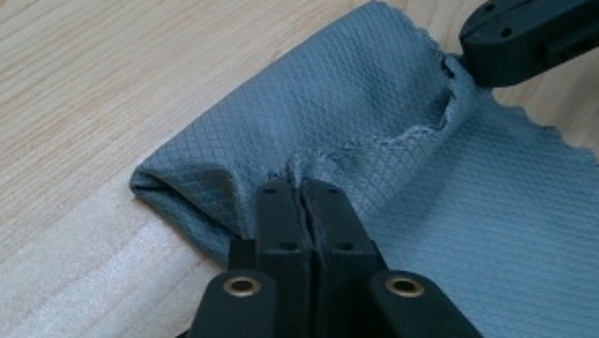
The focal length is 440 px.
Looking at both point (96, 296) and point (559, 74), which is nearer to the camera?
point (96, 296)

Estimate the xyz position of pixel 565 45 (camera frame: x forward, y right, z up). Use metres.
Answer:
(0.138, 0.076, 0.035)

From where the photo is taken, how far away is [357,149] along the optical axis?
0.384 feet

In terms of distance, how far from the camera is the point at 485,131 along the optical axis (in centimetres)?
16.0

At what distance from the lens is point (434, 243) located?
12.7cm

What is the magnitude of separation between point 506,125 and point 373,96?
5.2 centimetres

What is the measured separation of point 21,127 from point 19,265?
0.047 meters

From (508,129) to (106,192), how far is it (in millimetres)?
136

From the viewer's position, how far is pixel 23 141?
0.131 m

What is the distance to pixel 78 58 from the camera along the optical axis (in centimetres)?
15.3

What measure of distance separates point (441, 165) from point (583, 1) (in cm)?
5.8

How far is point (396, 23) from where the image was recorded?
0.560 feet

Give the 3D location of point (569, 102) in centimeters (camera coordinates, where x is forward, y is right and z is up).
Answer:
(19.0, 10.7, 2.6)

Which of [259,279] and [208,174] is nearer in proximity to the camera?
[259,279]

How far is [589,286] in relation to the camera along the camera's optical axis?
130 mm

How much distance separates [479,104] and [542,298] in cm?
7.0

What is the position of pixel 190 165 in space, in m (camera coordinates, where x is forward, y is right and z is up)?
(0.107, -0.027, 0.001)

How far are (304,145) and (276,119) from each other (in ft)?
0.036

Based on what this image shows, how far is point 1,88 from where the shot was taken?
14.0 cm

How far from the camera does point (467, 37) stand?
0.476ft

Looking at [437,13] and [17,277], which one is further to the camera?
[437,13]

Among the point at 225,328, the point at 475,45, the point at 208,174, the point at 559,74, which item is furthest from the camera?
the point at 559,74

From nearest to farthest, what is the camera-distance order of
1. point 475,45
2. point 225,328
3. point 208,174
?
point 225,328 → point 208,174 → point 475,45
